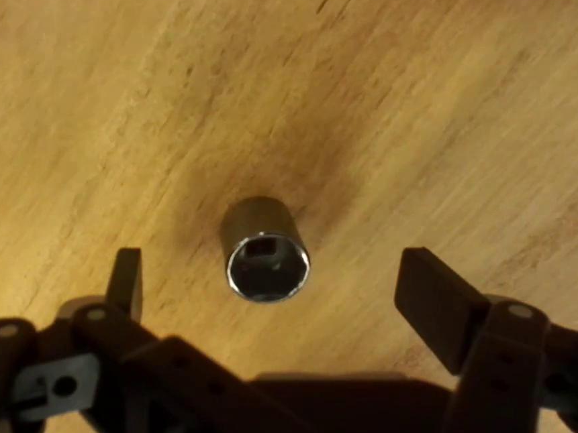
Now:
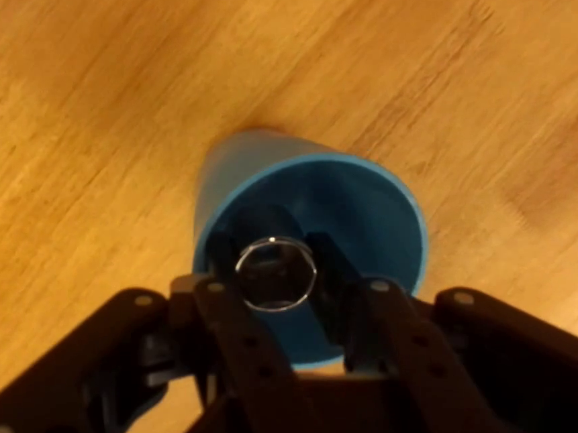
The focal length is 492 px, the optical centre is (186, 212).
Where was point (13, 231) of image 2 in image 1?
[378, 36]
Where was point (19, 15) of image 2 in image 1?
out of view
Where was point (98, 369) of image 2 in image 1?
on the gripper
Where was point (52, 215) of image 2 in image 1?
[440, 3]
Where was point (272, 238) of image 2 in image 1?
moved
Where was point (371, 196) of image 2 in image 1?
moved
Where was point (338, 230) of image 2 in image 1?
moved
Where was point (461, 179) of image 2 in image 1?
out of view
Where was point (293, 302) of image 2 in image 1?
moved
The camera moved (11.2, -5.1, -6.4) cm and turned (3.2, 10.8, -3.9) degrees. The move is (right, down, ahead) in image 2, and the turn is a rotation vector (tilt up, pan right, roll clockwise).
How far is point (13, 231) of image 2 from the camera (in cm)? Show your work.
Match in image 1: (378, 36)
Lens distortion: small
With the camera's turn undone = (378, 36) rotated by (-3.2, -10.8, 3.9) degrees = (285, 84)
Shift in x = 285 - 13 = 272 px
Pixels from centre = 285 - 186 = 99 px
Depth = (focal length × move right - pixels from centre × move ahead) / shift = (492 × 11.2 - 99 × (-6.4)) / 272 = (5510.4 - (-633.6)) / 272 = 6144 / 272 = 22.6 cm
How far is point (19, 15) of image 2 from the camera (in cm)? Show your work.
Match in image 1: out of view, so can't triangulate
Depth by eye ≈ 19.3 cm
